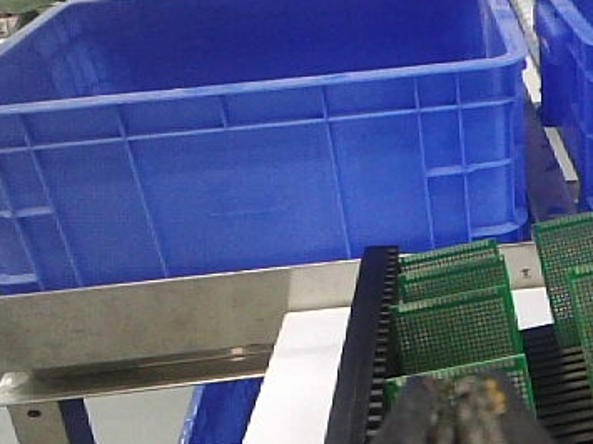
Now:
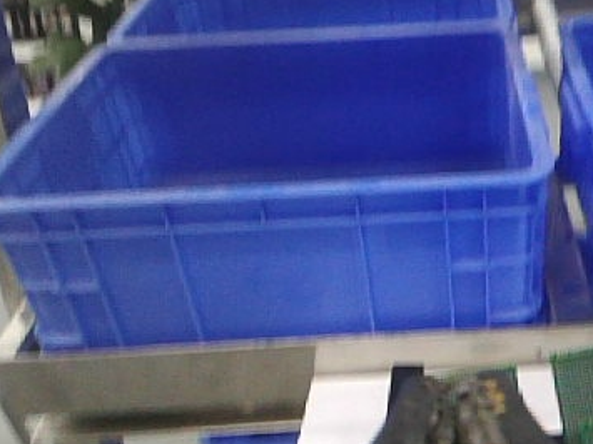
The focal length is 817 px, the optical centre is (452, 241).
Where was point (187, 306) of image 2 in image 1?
[149, 232]
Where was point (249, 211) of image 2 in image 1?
[209, 115]
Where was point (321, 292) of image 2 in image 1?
[291, 211]
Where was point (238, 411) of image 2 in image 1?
[209, 361]
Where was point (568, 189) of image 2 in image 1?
[551, 133]
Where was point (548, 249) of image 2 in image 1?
[531, 173]
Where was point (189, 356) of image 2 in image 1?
[154, 289]
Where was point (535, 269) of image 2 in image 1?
[517, 183]
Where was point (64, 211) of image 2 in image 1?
[11, 116]
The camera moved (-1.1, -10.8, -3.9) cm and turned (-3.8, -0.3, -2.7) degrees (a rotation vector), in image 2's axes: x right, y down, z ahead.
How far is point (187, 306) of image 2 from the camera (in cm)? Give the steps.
Same point in image 1: (149, 232)
Lens distortion: small
Without the rotation = (149, 232) rotated by (3.8, 0.3, 2.7) degrees = (155, 164)
Disparity in y = 164 − 306 = -142 px
Pixels from centre = 164 − 241 = -77 px
Depth = (focal length × move down − pixels from centre × move ahead) ÷ disparity = (817 × (-10.8) − (-77) × (-3.9)) ÷ (-142) = (-8823.6 − 300.3) ÷ (-142) = -9123.9 ÷ (-142) = 64.3 cm
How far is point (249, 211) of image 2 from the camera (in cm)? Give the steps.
Same point in image 1: (209, 115)
Lens distortion: small
Without the rotation = (209, 115) rotated by (3.8, 0.3, 2.7) degrees = (218, 48)
Disparity in y = 48 − 211 = -163 px
Pixels from centre = 48 − 241 = -193 px
Depth = (focal length × move down − pixels from centre × move ahead) ÷ disparity = (817 × (-10.8) − (-193) × (-3.9)) ÷ (-163) = (-8823.6 − 752.7) ÷ (-163) = -9576.3 ÷ (-163) = 58.8 cm
